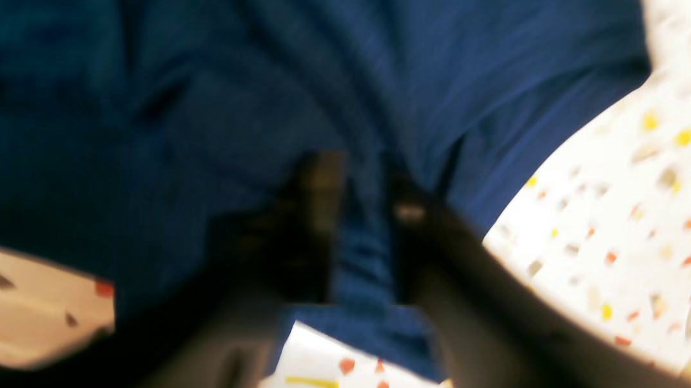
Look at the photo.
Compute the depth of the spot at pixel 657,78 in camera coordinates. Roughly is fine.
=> Close to 7 inches.
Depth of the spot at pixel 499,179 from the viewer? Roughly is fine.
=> That's 7 inches.
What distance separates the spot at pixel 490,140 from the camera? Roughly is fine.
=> 7 inches.
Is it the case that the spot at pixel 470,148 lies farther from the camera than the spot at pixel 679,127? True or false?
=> False
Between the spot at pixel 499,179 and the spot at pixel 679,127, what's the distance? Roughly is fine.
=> About 5 inches, straight-line.
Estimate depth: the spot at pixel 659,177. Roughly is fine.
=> Roughly 8 inches.
